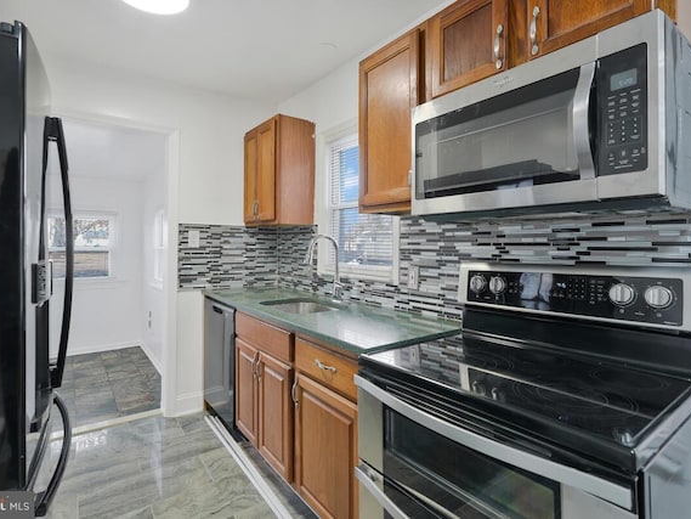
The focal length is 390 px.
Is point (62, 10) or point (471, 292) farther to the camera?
point (62, 10)

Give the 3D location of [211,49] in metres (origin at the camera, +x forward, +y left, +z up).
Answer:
(2.35, 0.81, 1.28)

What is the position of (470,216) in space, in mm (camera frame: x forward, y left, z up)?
(1440, -459, 156)

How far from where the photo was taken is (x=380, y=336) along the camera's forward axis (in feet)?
5.07

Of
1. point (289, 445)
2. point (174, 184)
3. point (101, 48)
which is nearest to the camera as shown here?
point (289, 445)

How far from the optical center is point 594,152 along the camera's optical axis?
1005mm

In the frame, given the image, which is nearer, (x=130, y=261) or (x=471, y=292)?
(x=471, y=292)

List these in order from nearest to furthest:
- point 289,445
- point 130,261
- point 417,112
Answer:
1. point 417,112
2. point 289,445
3. point 130,261

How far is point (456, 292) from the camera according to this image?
1811 mm

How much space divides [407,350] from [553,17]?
1.11m

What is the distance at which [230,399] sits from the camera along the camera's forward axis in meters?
2.50

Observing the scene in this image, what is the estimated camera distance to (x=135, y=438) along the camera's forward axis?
254 cm

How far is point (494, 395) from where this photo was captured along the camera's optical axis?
3.05 ft

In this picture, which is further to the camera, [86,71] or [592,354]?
[86,71]

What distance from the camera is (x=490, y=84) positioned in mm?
1251

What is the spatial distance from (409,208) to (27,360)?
1.35 m

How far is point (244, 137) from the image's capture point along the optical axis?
315 cm

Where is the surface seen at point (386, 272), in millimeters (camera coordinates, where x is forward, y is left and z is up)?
(2249, -237, -77)

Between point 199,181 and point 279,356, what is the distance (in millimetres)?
1709

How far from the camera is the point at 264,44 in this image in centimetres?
230

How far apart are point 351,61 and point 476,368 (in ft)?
6.95

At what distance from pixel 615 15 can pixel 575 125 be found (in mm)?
299

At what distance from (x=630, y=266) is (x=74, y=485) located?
270 cm
